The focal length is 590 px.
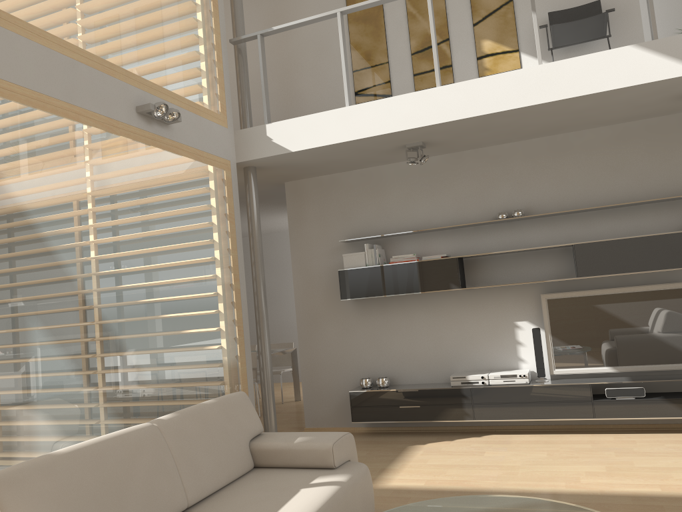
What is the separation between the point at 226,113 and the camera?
5385mm

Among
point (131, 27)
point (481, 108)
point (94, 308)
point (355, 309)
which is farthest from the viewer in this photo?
point (355, 309)

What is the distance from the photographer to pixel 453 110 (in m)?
4.75

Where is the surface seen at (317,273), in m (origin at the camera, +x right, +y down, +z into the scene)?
(-0.25, 0.19, 6.31)

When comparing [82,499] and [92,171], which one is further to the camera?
[92,171]

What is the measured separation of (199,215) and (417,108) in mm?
1987

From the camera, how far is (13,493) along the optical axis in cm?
208

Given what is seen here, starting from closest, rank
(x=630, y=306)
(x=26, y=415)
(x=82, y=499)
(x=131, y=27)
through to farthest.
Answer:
(x=82, y=499) < (x=26, y=415) < (x=131, y=27) < (x=630, y=306)

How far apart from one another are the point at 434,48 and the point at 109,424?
12.2 feet

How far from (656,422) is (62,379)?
471 cm

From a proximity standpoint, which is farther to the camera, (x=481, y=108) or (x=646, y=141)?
(x=646, y=141)

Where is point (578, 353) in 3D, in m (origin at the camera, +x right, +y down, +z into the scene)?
(2.12, 0.87, 5.27)

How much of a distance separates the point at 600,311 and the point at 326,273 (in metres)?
2.69

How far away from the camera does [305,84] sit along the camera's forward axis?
21.2 ft

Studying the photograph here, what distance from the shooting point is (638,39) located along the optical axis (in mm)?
5283

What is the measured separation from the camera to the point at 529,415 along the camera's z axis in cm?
520

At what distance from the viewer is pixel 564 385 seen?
511cm

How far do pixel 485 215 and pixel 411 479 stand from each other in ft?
8.51

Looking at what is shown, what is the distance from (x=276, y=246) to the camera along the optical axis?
10755mm

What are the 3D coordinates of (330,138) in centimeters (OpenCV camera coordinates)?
(-9, -102, 512)

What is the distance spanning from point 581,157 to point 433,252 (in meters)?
1.61

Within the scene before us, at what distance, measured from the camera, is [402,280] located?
18.6 feet

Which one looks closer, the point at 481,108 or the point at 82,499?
the point at 82,499
